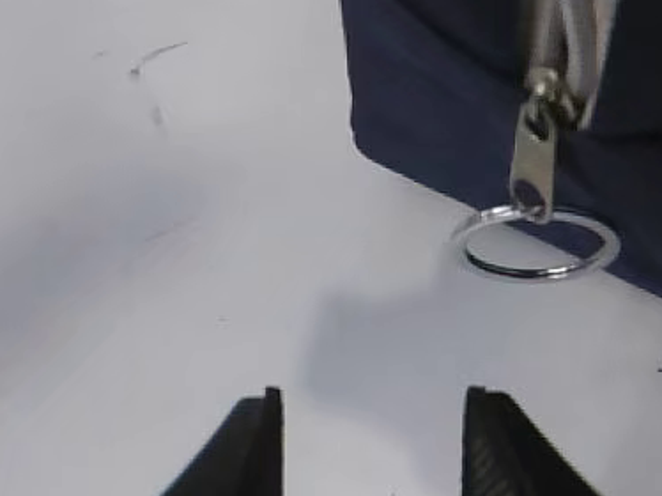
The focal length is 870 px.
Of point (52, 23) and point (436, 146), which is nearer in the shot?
point (436, 146)

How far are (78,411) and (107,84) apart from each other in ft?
0.35

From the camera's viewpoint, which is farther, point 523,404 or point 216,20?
point 216,20

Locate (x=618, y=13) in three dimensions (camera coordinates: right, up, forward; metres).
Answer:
(0.033, 0.027, 0.098)

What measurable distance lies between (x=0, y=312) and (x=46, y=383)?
28 millimetres

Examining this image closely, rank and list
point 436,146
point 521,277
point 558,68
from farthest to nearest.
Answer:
point 521,277 > point 436,146 > point 558,68

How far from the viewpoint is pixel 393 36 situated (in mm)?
146

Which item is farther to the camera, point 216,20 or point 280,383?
point 216,20

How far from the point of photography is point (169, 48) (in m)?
0.28

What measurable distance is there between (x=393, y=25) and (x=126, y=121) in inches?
5.84

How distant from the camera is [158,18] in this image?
28.7 centimetres

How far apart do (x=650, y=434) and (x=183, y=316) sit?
0.12 meters

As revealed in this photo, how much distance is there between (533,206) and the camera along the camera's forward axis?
14.4 centimetres

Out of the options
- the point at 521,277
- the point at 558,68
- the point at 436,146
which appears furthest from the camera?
the point at 521,277

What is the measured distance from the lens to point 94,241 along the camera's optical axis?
256 mm

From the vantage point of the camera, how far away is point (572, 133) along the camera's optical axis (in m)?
0.12

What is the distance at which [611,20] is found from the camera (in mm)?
100

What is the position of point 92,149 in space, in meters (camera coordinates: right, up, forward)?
(-0.072, 0.030, 0.271)

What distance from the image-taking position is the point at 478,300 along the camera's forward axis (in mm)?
224

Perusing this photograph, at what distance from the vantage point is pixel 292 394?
0.739 feet

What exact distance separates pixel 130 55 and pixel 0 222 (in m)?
0.07

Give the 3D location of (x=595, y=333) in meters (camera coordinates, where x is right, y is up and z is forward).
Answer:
(0.066, -0.021, 0.212)

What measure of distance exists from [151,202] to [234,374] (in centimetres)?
6.0
